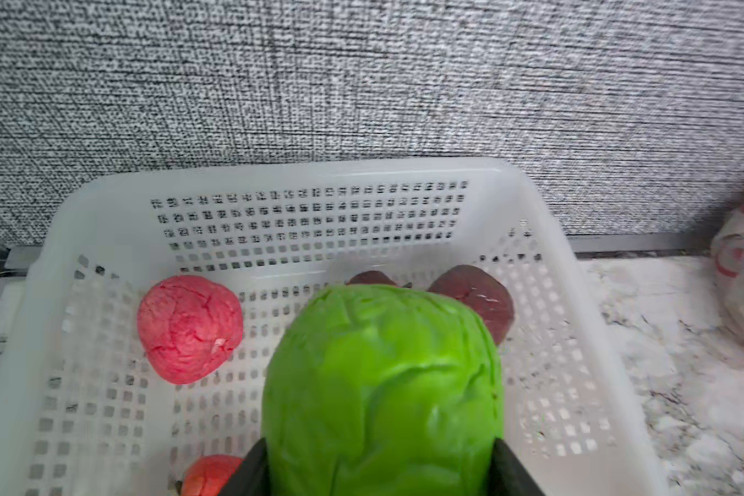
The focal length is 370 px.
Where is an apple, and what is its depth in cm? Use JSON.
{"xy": [381, 426], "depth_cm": 7.5}
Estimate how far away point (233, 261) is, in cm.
32.0
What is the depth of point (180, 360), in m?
0.243
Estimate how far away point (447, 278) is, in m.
0.295
